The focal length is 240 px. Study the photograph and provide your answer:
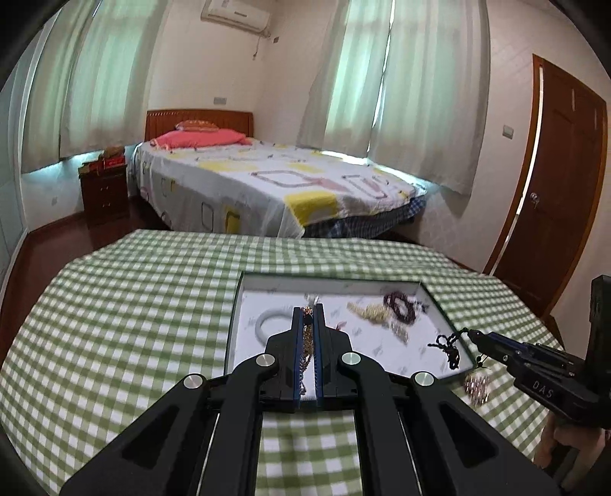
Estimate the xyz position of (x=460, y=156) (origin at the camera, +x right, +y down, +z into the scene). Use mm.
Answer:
(1092, -714, 1317)

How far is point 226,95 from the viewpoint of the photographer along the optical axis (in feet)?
7.171

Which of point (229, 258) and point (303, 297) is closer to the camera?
point (303, 297)

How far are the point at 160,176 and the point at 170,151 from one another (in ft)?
1.452

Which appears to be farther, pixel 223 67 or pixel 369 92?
pixel 223 67

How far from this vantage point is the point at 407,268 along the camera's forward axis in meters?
0.518

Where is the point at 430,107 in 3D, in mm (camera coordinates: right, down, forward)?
(900, -1094, 1309)

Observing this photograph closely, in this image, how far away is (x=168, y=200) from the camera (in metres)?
1.125

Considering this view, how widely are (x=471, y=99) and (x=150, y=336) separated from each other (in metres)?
2.013

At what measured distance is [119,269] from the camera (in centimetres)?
34.8

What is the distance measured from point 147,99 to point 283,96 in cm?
148.7

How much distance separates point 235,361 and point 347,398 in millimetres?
231

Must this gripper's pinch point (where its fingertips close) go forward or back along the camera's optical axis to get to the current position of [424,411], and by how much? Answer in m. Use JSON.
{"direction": "back", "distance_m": 0.080}

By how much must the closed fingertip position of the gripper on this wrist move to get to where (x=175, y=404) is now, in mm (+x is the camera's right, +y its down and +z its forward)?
(-40, 10, -79)

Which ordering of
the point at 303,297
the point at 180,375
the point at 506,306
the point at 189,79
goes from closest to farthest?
the point at 180,375
the point at 303,297
the point at 506,306
the point at 189,79

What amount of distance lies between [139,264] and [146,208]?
191.3 centimetres

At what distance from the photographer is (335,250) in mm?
582

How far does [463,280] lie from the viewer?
0.527 meters

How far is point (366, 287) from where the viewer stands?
0.406 m

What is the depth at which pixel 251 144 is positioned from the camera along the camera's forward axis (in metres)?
2.136

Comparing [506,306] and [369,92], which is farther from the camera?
[369,92]

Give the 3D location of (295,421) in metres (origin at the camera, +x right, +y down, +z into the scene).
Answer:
(-0.014, 0.176, 0.202)

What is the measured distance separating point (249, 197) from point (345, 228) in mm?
357

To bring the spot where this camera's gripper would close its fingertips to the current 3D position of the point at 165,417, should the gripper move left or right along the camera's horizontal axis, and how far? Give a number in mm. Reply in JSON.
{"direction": "left", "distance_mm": 42}

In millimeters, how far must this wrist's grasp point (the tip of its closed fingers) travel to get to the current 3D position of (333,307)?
249

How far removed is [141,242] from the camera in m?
0.462

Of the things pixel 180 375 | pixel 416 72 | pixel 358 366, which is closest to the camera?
pixel 358 366
